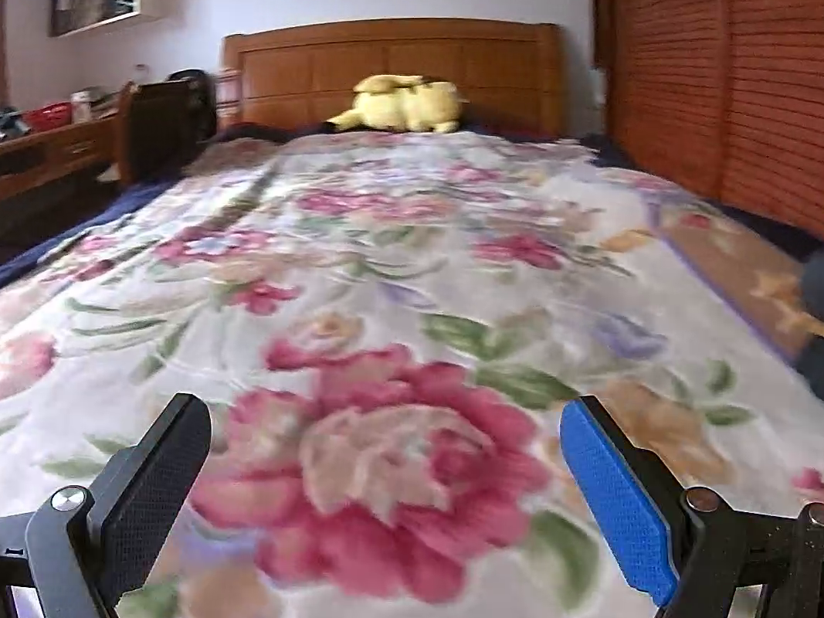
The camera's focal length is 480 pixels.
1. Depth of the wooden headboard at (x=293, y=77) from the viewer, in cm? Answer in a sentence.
The wooden headboard at (x=293, y=77) sits 181.1 centimeters from the camera.
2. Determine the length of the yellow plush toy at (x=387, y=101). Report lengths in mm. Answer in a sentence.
Tip to tip, the yellow plush toy at (x=387, y=101) measures about 371 millimeters.
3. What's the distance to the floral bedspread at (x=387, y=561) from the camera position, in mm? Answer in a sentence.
From where the picture was taken, the floral bedspread at (x=387, y=561) is about 233 millimeters away.
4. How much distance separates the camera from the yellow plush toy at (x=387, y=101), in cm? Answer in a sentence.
Relative to the camera, the yellow plush toy at (x=387, y=101) sits at a depth of 158.5 centimeters.
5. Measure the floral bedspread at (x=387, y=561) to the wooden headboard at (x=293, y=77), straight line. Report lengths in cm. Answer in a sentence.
Going straight from the floral bedspread at (x=387, y=561) to the wooden headboard at (x=293, y=77) covers 186.1 centimeters.
